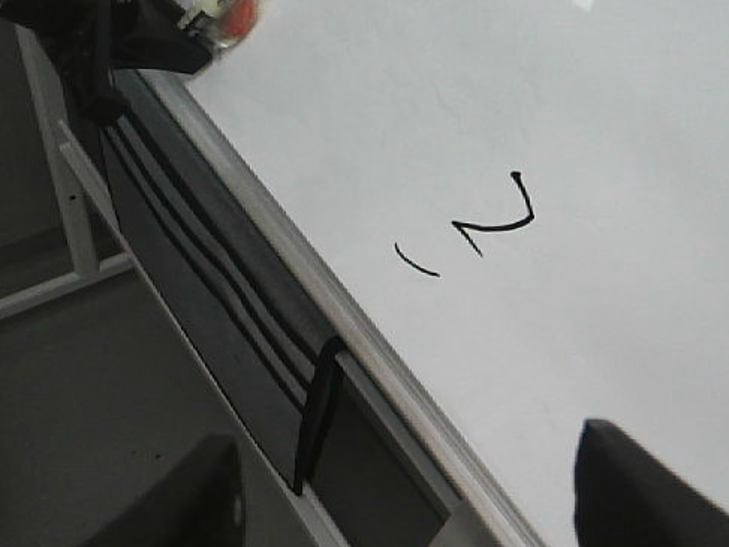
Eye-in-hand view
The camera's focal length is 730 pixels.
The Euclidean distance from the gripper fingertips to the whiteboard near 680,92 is 24.0 centimetres.
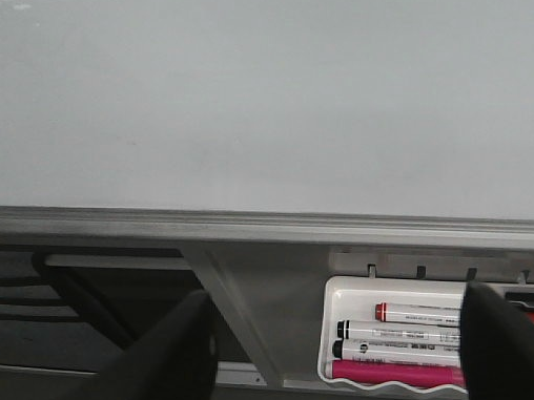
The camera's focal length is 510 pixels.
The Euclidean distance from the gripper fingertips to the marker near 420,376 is 29.9 centimetres.
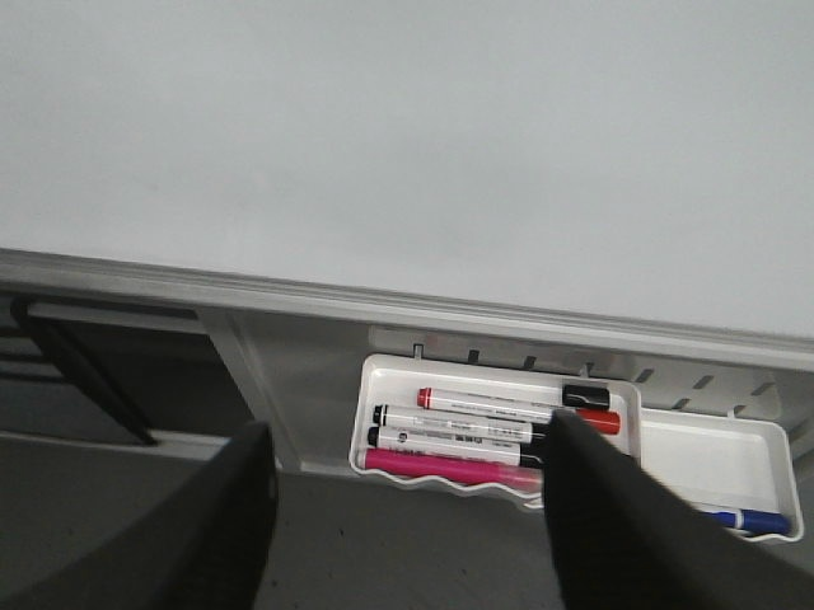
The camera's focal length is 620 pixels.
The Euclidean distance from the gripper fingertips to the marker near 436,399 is 33.1 centimetres.
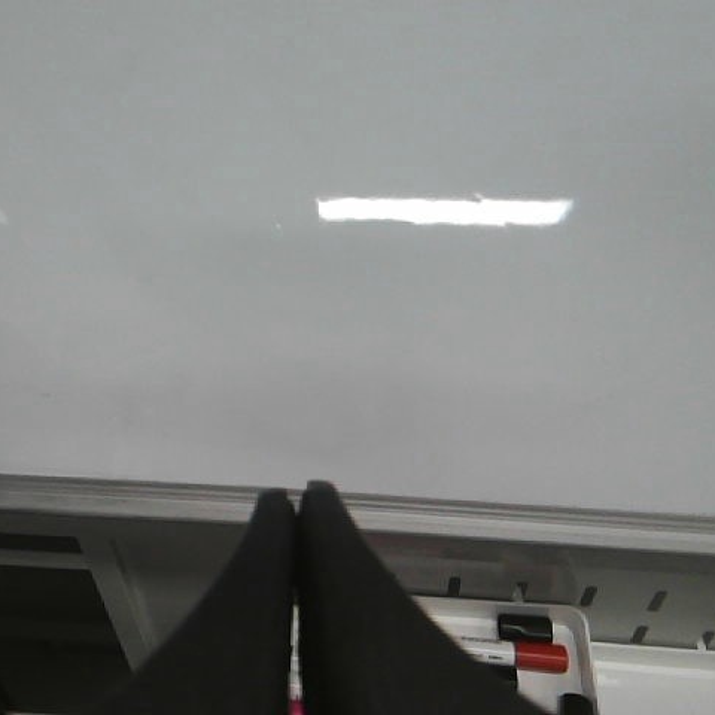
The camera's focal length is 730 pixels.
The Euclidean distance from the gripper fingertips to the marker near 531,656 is 37.9 centimetres.
